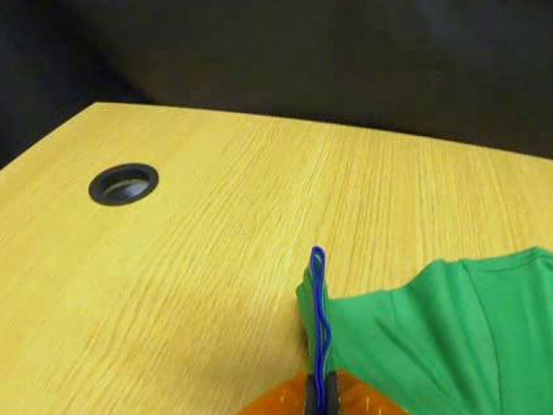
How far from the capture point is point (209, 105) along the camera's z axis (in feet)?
1.25

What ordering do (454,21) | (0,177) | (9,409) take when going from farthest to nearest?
(0,177), (454,21), (9,409)

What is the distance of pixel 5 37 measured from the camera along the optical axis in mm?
364

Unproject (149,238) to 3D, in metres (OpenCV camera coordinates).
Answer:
(-0.081, 0.022, 0.250)

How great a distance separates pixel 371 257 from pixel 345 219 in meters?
0.04

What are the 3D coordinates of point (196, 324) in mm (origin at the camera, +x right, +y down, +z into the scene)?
(-42, 67, 200)

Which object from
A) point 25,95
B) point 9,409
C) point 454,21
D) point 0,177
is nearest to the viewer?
point 9,409

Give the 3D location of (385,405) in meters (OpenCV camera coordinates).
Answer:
(0.033, 0.071, 0.112)

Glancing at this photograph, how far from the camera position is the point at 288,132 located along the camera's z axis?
0.35 meters

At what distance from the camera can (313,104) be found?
353 millimetres

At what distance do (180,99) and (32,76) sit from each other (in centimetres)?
20.1

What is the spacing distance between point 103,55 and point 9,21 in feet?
0.49

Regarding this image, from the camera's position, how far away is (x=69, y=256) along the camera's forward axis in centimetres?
23.8

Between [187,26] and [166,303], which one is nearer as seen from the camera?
[166,303]

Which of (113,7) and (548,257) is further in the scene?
(113,7)

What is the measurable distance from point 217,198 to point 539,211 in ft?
0.77

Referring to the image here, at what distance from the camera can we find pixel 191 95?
1.241 ft

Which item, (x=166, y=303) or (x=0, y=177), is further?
(x=0, y=177)

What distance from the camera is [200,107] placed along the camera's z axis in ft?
1.27

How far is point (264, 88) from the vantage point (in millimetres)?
353

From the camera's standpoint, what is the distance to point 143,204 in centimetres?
27.7

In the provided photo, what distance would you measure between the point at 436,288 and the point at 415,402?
0.07 metres

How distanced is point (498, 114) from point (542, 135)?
1.90 inches
